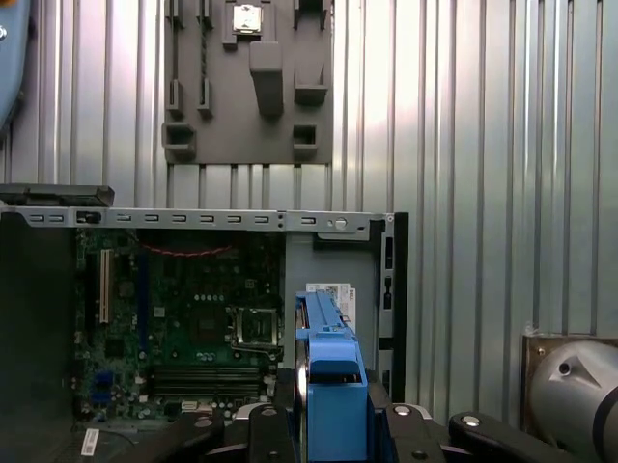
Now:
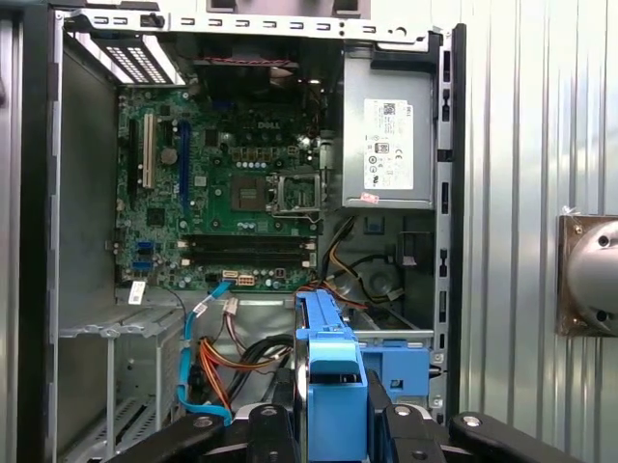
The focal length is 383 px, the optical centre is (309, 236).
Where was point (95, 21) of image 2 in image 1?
[30, 219]
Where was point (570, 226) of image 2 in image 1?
[532, 347]
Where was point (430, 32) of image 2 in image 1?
[371, 221]
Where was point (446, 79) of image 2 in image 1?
[388, 265]
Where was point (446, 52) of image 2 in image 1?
[388, 238]
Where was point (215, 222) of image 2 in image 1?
[175, 352]
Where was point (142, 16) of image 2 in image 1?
[78, 213]
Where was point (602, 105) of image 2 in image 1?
[565, 223]
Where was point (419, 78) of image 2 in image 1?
[362, 259]
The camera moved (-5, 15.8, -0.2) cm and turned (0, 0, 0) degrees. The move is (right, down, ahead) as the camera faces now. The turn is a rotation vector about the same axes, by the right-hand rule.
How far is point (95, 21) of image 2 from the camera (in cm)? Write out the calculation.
In image 1: (30, 219)
Lens distortion: small
Without the rotation = (30, 219) rotated by (0, 0, 0) degrees = (30, 219)
Shift in y = 219 - 21 = 198 px
Pixels from centre = 219 - 236 = -17 px
Depth = (focal length · move down - pixels from centre · move ahead) / shift = (383 · 15.8 - (-17) · (-0.2)) / 198 = (6051.4 - 3.4) / 198 = 6048 / 198 = 30.5 cm
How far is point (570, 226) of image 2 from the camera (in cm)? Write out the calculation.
In image 1: (532, 347)
Lens distortion: small
Without the rotation = (532, 347) rotated by (0, 0, 0) degrees = (532, 347)
Shift in y = 347 - 226 = 121 px
Pixels from centre = 347 - 236 = 111 px
Depth = (focal length · move down - pixels from centre · move ahead) / shift = (383 · 15.8 - 111 · (-0.2)) / 121 = (6051.4 - (-22.2)) / 121 = 6073.6 / 121 = 50.2 cm
